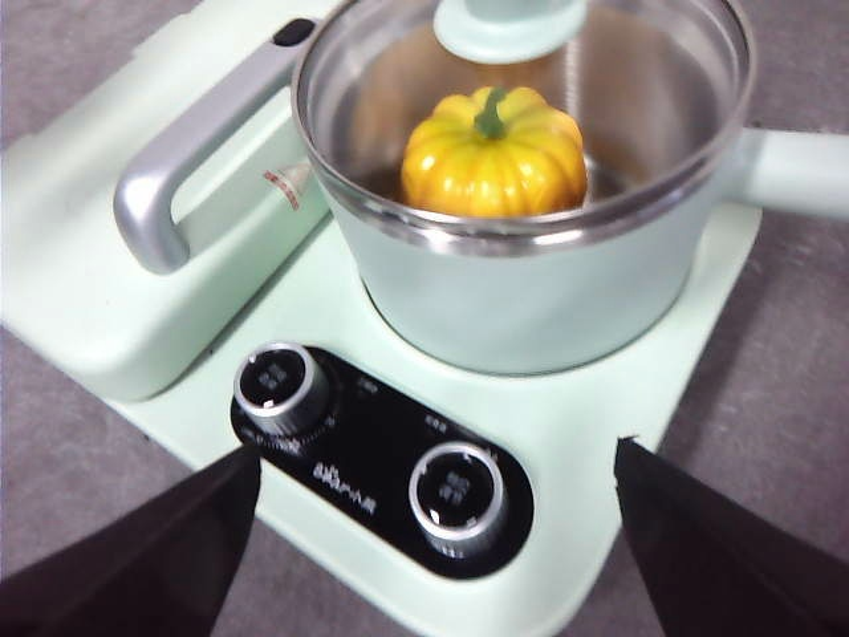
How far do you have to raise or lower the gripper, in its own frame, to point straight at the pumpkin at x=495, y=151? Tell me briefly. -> 4.7 centimetres up.
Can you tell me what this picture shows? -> A pale green cooking appliance with two knobs sits on a grey surface, with a pot on it holding a yellow pumpkin, and a dark gripper finger reaches in on each side.
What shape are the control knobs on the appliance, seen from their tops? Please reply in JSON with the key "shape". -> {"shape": "round"}
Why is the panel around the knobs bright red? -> The panel around the knobs is actually black, not red.
